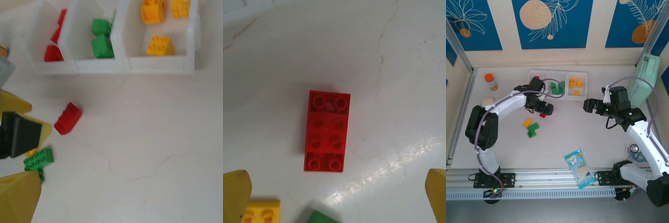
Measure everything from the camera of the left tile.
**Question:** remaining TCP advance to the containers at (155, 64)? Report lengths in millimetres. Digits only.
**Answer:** 236

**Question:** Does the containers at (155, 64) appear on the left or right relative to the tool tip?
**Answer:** right

